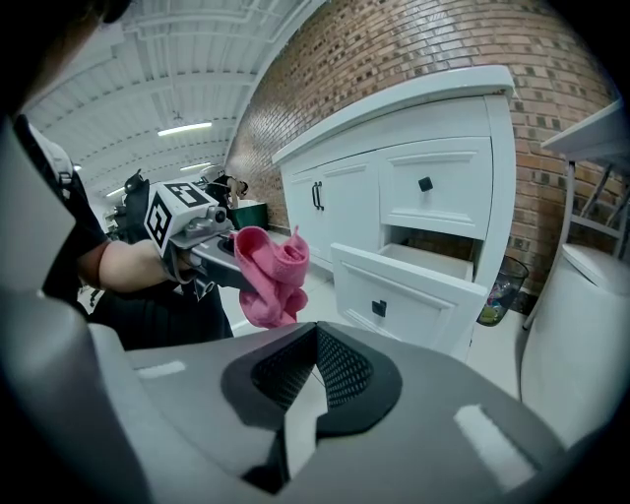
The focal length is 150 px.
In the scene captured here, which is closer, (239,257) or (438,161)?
(239,257)

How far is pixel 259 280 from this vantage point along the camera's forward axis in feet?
0.440

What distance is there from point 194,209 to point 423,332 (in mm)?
393

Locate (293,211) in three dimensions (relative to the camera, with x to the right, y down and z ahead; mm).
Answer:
(-144, -232, 876)

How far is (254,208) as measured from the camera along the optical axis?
241.4cm

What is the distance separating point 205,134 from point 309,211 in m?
5.303

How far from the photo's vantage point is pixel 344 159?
0.468 meters

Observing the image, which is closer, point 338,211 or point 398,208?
point 398,208

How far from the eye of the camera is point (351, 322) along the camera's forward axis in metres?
0.365

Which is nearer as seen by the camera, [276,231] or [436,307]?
[436,307]

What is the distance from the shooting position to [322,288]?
88.1cm

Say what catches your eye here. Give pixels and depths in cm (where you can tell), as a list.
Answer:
- cloth [268, 276]: 14.1 cm
- open drawer [405, 284]: 21.5 cm
- small bin [498, 291]

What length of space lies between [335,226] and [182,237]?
0.547 meters

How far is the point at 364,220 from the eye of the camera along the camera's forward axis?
0.493m

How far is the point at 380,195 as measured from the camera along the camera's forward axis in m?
0.414

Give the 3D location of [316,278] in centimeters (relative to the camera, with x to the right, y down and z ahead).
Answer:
(-0.8, 19.6, 100.3)

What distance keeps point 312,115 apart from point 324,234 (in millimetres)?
1210

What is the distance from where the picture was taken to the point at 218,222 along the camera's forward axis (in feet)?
0.604
